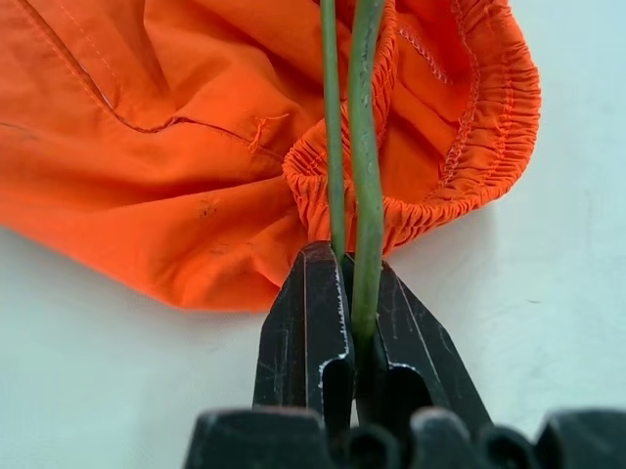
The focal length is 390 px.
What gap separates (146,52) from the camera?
12.9 centimetres

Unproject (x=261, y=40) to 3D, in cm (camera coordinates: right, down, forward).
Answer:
(-1.5, -6.3, 12.7)

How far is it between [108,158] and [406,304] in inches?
3.52

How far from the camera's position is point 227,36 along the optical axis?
0.128m

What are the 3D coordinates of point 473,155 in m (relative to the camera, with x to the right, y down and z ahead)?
(0.052, -0.024, 0.120)

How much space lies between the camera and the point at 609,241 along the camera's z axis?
145 mm

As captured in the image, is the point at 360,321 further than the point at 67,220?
No

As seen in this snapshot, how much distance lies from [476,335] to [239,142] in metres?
0.096

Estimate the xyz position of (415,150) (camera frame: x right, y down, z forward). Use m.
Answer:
(0.036, -0.027, 0.129)

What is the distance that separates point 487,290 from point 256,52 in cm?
11.1

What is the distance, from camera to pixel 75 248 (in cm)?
9.9

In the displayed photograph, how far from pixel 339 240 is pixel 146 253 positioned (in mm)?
49

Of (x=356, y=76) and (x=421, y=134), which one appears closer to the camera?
(x=356, y=76)

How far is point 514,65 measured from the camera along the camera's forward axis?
120mm

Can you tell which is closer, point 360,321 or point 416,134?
point 360,321

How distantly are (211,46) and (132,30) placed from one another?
1.20 inches

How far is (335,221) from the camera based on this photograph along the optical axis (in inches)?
3.51

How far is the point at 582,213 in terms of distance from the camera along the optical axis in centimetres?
14.9

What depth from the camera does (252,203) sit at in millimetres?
107

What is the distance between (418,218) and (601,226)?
9.8cm

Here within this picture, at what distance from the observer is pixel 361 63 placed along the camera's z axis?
2.74 inches
